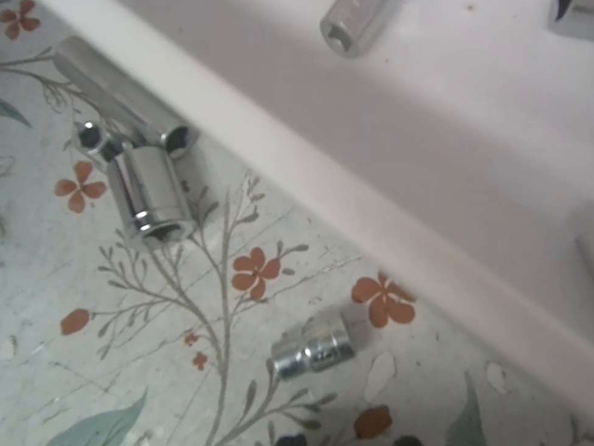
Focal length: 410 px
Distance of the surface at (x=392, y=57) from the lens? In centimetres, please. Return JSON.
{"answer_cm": 12.0}
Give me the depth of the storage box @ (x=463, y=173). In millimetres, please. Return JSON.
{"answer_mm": 109}
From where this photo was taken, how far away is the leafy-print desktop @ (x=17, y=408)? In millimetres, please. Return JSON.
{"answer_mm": 118}
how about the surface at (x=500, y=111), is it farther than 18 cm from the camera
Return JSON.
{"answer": false}
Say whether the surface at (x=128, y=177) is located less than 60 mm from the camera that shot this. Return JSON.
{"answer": false}
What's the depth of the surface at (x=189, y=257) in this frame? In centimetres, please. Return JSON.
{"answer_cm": 12.0}
